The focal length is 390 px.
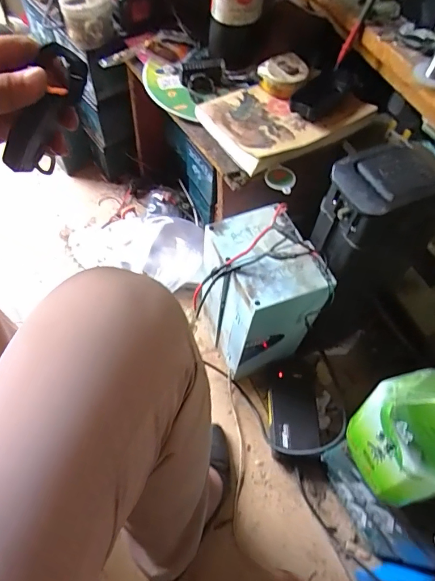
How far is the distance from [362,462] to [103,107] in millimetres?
780

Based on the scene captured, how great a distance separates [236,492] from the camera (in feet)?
1.994

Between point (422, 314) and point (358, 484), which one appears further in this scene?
point (422, 314)

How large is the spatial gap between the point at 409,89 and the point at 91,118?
59.9 centimetres

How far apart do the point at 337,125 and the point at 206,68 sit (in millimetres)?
228

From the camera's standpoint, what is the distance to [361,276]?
630 mm

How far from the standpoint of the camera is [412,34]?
0.567 metres

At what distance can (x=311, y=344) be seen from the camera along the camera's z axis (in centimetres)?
81.2

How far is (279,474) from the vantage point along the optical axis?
24.67 inches

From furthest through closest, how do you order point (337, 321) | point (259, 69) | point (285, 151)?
point (337, 321)
point (259, 69)
point (285, 151)

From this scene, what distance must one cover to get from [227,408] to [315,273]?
301mm

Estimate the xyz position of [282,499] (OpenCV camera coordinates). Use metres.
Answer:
(0.098, 0.336, 0.608)

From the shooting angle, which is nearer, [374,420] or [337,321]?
[374,420]

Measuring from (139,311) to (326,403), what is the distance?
1.641ft

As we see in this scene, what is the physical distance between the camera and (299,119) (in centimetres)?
60.4

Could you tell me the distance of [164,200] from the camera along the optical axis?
88.0 centimetres

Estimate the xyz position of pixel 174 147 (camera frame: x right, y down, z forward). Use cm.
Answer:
(-10.0, -29.2, 83.5)

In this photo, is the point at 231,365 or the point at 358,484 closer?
the point at 358,484

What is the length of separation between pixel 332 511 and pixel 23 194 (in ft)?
3.045

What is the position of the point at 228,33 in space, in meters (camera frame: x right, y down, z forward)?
(0.009, -0.402, 0.659)

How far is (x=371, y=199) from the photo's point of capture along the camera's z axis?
42.7 centimetres

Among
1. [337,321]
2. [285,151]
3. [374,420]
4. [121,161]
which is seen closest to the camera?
[374,420]

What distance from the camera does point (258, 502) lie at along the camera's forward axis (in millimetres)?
603
